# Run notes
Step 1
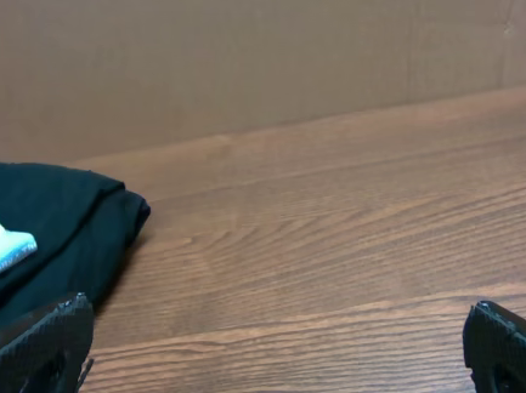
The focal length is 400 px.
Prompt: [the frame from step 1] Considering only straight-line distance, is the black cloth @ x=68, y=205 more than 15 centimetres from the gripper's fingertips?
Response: Yes

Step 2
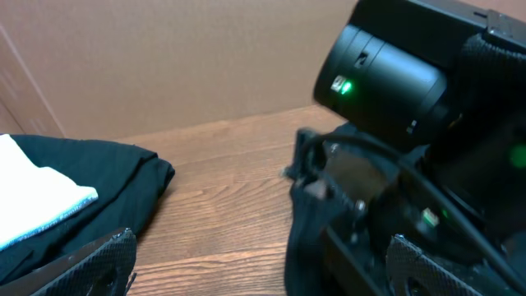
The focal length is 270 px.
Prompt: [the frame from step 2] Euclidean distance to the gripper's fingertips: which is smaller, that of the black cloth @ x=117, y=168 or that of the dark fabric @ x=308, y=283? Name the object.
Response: The dark fabric

